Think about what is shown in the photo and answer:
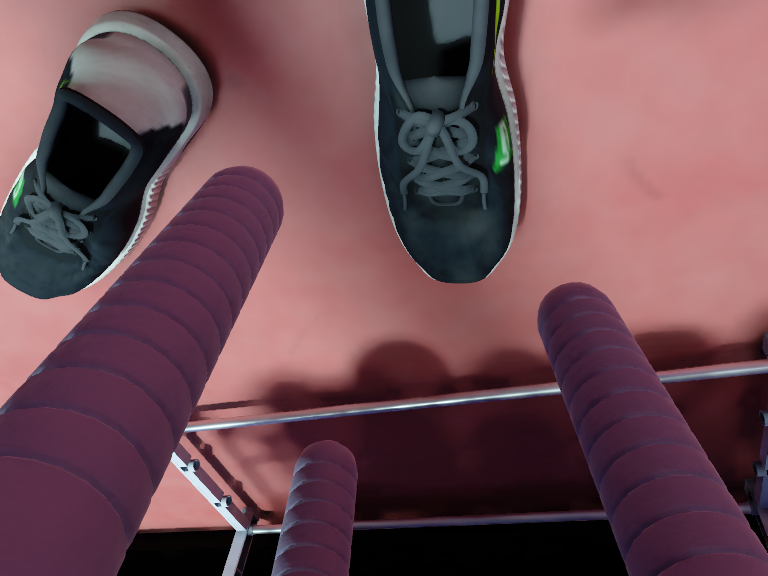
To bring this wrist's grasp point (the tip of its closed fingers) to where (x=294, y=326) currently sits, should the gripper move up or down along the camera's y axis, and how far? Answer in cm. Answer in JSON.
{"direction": "down", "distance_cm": 3.1}

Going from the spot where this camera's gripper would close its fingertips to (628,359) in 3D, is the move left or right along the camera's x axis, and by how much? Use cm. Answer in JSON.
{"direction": "right", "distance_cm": 4.3}

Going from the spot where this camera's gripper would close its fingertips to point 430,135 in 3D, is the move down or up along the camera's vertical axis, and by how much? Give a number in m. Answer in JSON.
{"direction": "up", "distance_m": 0.101}

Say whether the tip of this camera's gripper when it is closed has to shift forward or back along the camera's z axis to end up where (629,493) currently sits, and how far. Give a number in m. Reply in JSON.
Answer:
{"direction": "back", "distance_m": 0.060}

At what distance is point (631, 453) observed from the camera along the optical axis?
0.277 ft

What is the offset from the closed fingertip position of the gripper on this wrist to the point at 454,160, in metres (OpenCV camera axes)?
(0.045, -0.090, 0.226)

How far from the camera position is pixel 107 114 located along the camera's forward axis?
0.358m

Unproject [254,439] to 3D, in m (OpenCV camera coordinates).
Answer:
(-0.169, 0.197, 0.752)

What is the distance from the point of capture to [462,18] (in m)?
0.361

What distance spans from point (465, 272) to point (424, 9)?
19.3 centimetres

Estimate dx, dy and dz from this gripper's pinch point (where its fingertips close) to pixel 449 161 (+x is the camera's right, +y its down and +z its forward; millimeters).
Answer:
(43, -93, 240)

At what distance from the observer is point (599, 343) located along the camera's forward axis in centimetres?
10.6

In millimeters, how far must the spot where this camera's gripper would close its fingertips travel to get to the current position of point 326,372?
516

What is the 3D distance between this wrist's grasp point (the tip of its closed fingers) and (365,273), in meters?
0.404

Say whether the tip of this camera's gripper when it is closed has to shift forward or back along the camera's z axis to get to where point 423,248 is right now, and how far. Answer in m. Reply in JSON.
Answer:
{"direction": "forward", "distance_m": 0.311}

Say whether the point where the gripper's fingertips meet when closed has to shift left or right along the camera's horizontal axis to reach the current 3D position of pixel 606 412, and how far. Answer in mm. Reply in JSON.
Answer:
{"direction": "right", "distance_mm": 36}

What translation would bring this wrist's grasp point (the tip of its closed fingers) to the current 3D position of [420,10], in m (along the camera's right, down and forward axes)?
(0.023, -0.183, 0.220)

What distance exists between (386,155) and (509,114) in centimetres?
9.1

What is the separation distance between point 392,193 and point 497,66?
0.368ft

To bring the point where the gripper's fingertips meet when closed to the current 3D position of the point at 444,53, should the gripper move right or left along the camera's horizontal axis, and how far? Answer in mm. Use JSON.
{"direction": "right", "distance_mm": 40}
